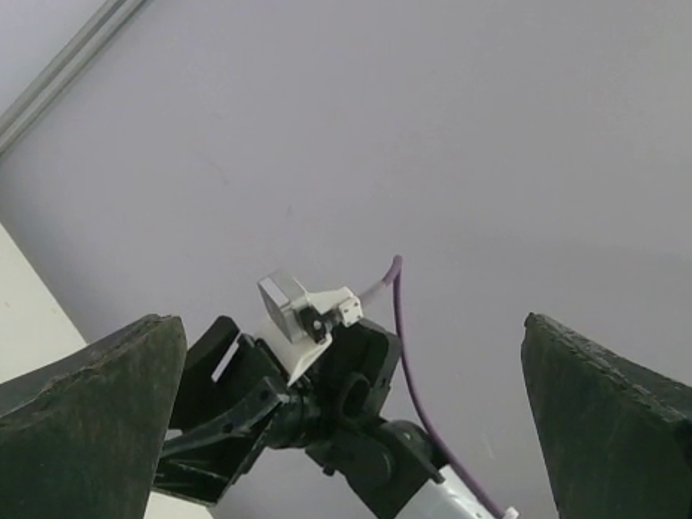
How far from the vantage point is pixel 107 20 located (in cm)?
78.4

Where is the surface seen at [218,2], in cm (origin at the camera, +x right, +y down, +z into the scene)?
(-16.9, -34.0, 76.5)

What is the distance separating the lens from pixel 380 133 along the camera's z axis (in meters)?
0.728

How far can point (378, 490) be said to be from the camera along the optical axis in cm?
44.4

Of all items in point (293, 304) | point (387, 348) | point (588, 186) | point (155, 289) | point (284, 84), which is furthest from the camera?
point (155, 289)

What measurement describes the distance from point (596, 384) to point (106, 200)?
2.695 ft

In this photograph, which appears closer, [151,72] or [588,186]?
[588,186]

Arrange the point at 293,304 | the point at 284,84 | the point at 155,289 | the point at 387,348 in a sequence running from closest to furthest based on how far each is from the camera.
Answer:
the point at 293,304 < the point at 387,348 < the point at 284,84 < the point at 155,289

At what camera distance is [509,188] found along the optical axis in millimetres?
695

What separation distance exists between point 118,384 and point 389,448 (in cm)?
36.3

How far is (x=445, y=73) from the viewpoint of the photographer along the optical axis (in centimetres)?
70.4

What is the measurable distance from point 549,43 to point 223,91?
0.412m

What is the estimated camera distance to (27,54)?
76.3 cm

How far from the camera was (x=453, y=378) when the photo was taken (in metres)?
0.725

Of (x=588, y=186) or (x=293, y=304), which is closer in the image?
(x=293, y=304)

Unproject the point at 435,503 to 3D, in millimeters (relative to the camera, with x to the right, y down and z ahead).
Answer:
(66, 180, 429)

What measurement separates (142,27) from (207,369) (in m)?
0.557

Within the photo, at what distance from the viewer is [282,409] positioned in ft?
1.353

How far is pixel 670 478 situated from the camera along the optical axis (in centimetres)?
7.8

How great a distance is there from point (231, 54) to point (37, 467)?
753mm

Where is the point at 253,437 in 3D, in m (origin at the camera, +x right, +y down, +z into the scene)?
(-0.064, 0.123, 0.403)

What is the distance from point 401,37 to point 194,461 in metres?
0.545
